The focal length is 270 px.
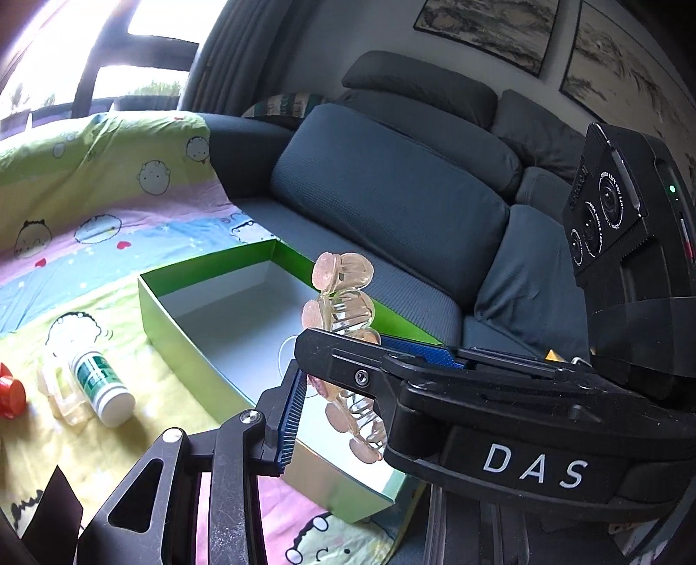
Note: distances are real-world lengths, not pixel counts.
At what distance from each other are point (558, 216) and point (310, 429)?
2.845 feet

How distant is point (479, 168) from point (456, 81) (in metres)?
0.36

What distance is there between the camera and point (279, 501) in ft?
0.51

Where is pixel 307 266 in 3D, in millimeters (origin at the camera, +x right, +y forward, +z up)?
(-49, 342, 40)

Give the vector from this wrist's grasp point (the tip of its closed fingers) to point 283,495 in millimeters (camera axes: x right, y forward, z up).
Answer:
(-47, 31, -117)

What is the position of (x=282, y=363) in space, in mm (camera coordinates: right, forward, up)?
(-67, 277, -70)

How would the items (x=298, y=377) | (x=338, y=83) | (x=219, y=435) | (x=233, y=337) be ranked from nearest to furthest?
1. (x=219, y=435)
2. (x=298, y=377)
3. (x=233, y=337)
4. (x=338, y=83)

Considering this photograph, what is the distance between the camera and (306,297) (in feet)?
1.17

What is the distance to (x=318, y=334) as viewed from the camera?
102 mm

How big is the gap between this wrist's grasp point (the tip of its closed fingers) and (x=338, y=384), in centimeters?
4.1

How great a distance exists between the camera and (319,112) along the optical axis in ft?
2.22

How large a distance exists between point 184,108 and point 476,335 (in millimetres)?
1281

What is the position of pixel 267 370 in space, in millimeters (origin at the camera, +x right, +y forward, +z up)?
(-79, 261, -74)

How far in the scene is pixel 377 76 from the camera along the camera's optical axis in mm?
702

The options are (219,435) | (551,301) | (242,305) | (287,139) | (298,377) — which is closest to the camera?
(219,435)

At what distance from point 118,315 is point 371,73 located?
3.329 feet

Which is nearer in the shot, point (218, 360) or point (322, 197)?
point (218, 360)

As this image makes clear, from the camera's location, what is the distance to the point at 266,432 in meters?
0.07

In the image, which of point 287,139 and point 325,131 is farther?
point 287,139

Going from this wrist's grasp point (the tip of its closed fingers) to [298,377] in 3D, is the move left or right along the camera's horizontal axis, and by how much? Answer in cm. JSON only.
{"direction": "left", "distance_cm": 1.8}

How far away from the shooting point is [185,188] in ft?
1.57

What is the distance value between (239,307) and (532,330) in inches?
28.00

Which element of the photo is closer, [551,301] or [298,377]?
[298,377]

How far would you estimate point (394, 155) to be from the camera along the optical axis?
0.65m

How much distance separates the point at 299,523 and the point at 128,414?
0.16 m

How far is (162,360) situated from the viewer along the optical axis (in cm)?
21.5

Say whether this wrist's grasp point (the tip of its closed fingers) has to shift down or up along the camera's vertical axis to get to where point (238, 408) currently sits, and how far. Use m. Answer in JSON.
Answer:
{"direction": "down", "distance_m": 0.038}
